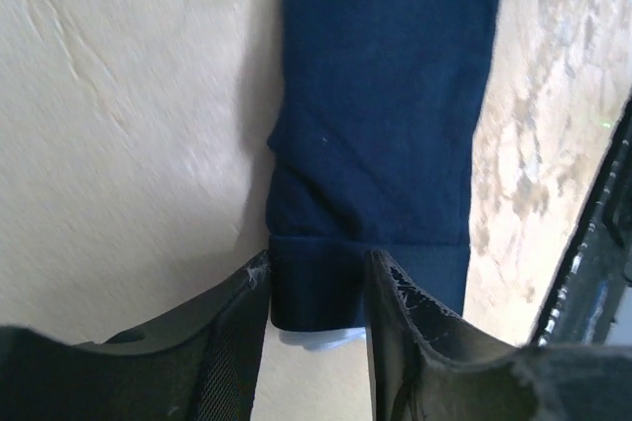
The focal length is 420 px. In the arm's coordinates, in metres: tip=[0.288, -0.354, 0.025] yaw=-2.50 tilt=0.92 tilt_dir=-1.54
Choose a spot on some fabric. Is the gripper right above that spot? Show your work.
Fabric: pixel (392, 9)
Going straight down, the gripper lands at: (325, 260)
Error right in the picture ≈ 0.033 m
Error up in the picture ≈ 0.091 m
Picture right, in the arm's axes = (cos(yaw), sin(yaw)) = (cos(-2.50), sin(-2.50)) = (-0.801, -0.598)
Picture up, in the arm's axes = (-sin(yaw), cos(yaw)) = (0.598, -0.801)
Move = error right × picture right + error up × picture up = 0.033 × (-0.801, -0.598) + 0.091 × (0.598, -0.801) = (0.028, -0.093) m
Target = tip + move = (0.288, -0.354) + (0.028, -0.093) = (0.316, -0.447) m
Distance to move = √(0.028² + (-0.093)²) = 0.097 m
Lined up (within 0.02 m)? 0.097 ≥ 0.02, so no
